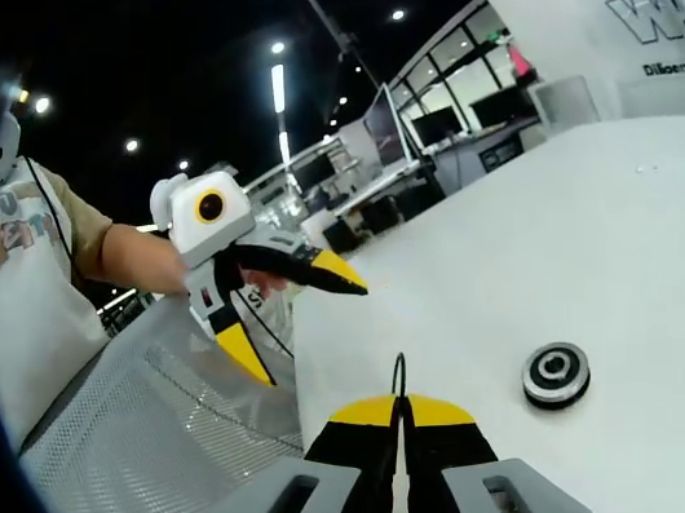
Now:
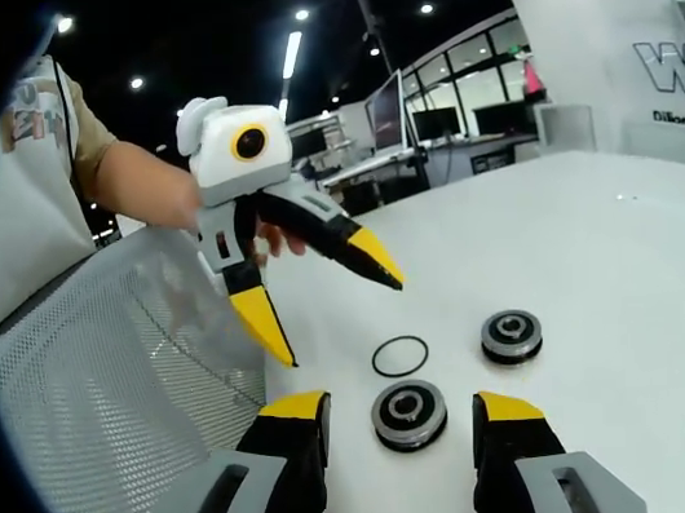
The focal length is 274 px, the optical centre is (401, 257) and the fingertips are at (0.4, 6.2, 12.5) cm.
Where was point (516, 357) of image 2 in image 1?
[563, 401]
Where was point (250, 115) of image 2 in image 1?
[204, 184]
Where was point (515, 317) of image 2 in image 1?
[557, 353]
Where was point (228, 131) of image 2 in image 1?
[189, 202]
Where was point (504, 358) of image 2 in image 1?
[550, 404]
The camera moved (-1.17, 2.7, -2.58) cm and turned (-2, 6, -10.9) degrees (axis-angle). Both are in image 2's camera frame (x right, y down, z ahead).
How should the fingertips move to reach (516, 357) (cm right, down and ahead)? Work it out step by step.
Same point in image 1: (563, 401)
Lens distortion: too large to triangulate
Depth ≈ 15.4 cm
Right of the camera ≈ 7.2 cm
Down from the camera ≈ 6.3 cm
From the fingertips = (right, down, depth) - fingertips = (7.2, 6.3, 15.4) - (0.4, 6.2, 12.5) = (6.8, 0.1, 2.9) cm
Between the fingers? no
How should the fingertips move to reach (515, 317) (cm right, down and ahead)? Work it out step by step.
Same point in image 1: (557, 353)
Lens distortion: too large to triangulate
Depth ≈ 17.4 cm
Right of the camera ≈ 7.8 cm
Down from the camera ≈ 4.1 cm
From the fingertips = (right, down, depth) - fingertips = (7.8, 4.1, 17.4) - (0.4, 6.2, 12.5) = (7.4, -2.1, 4.9) cm
Between the fingers? no
